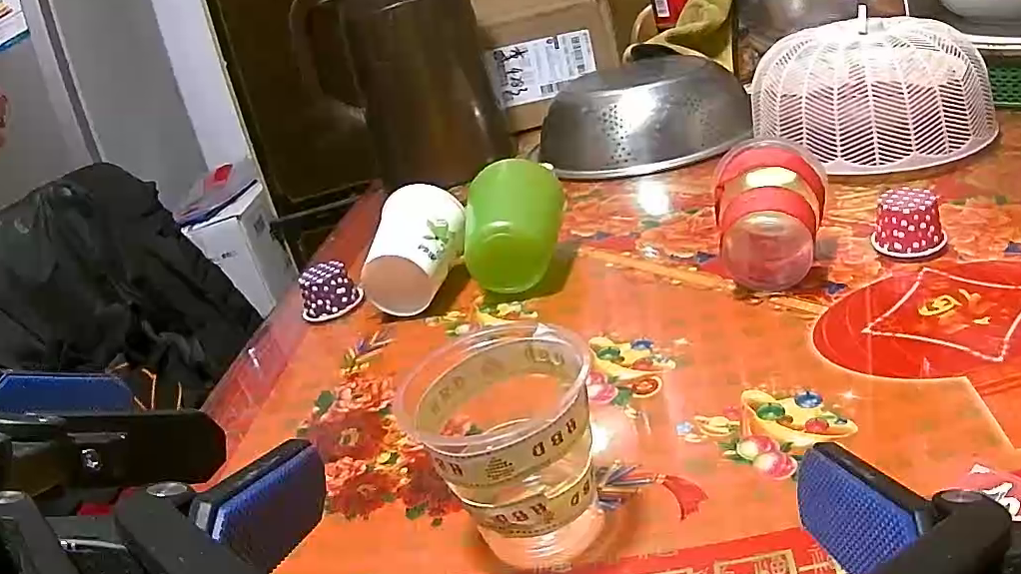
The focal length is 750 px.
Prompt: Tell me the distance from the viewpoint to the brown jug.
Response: Somewhere near 0.715 m.

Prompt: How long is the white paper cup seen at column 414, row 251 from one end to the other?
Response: Somewhere around 0.099 m.

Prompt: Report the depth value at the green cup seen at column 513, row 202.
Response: It's about 0.489 m away.

